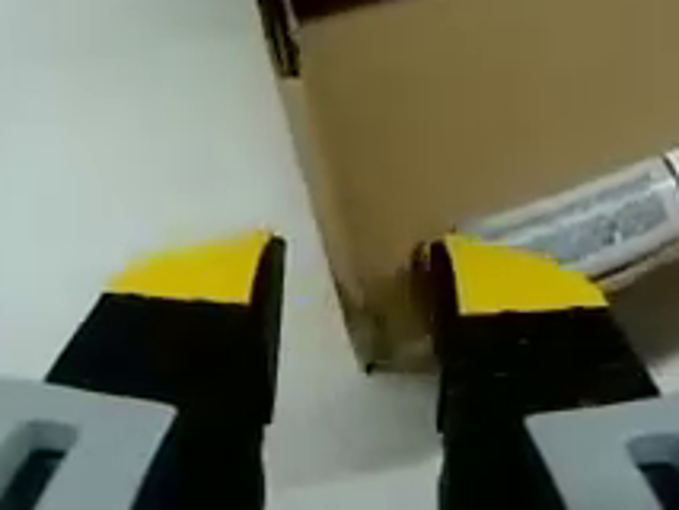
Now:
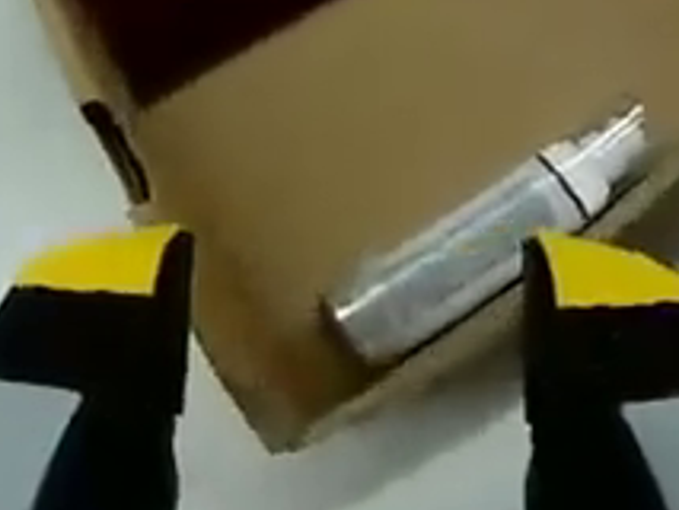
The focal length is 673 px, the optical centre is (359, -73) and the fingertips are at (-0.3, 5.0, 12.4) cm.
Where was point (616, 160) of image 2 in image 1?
out of view
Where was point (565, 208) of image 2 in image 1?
[678, 214]
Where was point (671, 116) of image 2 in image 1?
out of view
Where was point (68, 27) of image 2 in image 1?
out of view
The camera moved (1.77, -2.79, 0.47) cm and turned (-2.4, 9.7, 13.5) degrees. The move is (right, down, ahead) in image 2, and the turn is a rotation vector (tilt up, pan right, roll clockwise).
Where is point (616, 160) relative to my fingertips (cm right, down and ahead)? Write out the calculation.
Same point in image 1: out of view, so can't triangulate
Estimated depth ≈ 19.6 cm
Right of the camera ≈ 8.3 cm
Down from the camera ≈ 7.5 cm
Offset = (right, down, depth) - fingertips = (8.3, 7.5, 19.6) - (-0.3, 5.0, 12.4) = (8.6, 2.5, 7.2) cm
Would closing now pinch that exact spot? no
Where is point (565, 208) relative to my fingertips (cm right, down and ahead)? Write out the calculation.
Same point in image 1: (678, 214)
Lens distortion: large, but it mostly cancels out here
Corrected for the turn = (678, 214) rotated by (2.4, -9.7, -13.5) degrees = (594, 101)
Shift in y = 101 - 208 = -107 px
Pixels from centre = 101 - (-73) = 174 px
Depth = (focal length · move down - pixels from centre · move ahead) / shift = (673 · (-2.79) - 174 · 0.47) / (-107) = (-1877.67 - 81.78) / (-107) = -1959.45 / (-107) = 18.3 cm
Right of the camera ≈ 6.2 cm
Down from the camera ≈ 8.4 cm
Offset = (right, down, depth) - fingertips = (6.2, 8.4, 18.3) - (-0.3, 5.0, 12.4) = (6.5, 3.4, 5.9) cm
Would closing now pinch that exact spot? no
